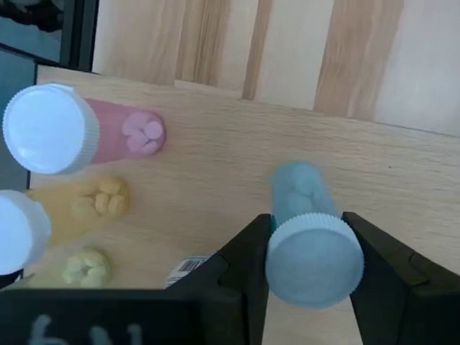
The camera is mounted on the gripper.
Hit the teal bottle seen at (307, 239) from its right side, as seen in the image: would it move toward the picture's middle?
(a) no
(b) yes
b
If someone named the wrong side of the pink bottle seen at (79, 131) for the teal bottle seen at (307, 239) from the camera's view, which side would the error say: right or left?
(a) left
(b) right
a
To slide the pink bottle seen at (79, 131) to the horizontal centre of the photo, which way should it move, left or right?
(a) right
(b) left
a
